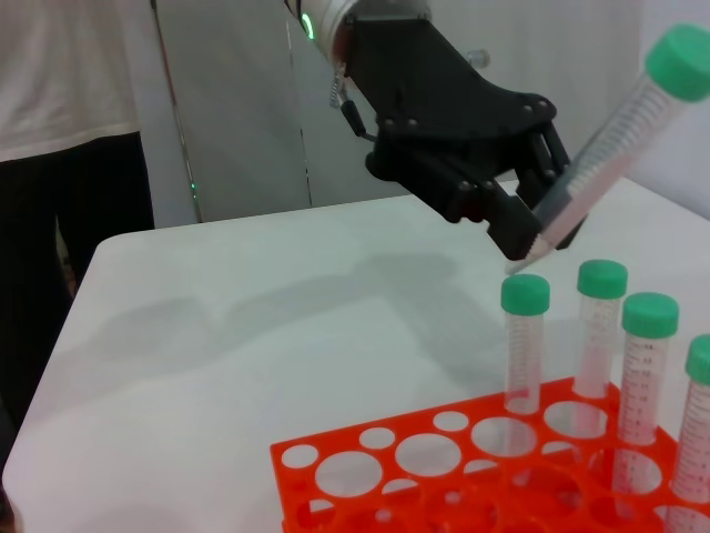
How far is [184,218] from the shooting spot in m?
1.86

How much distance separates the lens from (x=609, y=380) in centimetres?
32.5

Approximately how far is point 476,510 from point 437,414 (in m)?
0.05

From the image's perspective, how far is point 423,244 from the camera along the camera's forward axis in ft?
2.21

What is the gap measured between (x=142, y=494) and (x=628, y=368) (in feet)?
0.86

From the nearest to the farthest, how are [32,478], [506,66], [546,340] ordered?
1. [32,478]
2. [546,340]
3. [506,66]

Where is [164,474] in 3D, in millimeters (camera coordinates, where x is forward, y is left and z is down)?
(389, 114, 119)

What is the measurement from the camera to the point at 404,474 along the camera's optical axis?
0.29 m

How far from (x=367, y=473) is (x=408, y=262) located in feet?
0.94

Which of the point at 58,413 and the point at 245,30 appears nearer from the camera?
the point at 58,413

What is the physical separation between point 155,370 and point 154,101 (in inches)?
53.44

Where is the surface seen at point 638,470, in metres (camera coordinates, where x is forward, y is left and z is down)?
(0.294, -0.120, 0.087)

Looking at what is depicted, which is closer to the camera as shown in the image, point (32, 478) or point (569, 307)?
point (32, 478)

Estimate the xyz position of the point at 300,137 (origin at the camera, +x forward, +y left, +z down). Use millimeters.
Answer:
(1790, 166, -350)

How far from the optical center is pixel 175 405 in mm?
449

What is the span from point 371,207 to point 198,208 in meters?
1.19

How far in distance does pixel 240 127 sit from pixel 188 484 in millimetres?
1492

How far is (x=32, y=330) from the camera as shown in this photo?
3.915 ft

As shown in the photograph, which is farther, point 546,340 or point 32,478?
point 546,340

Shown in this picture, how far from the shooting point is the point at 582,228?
68.8cm

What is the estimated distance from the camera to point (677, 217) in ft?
2.30

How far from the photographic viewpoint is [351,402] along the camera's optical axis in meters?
0.44

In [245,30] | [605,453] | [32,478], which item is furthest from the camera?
[245,30]
